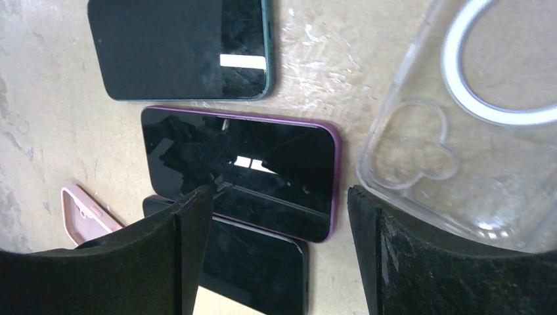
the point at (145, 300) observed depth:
0.076 meters
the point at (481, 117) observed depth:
0.114 meters
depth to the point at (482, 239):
0.126 meters
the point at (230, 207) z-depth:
0.189 meters
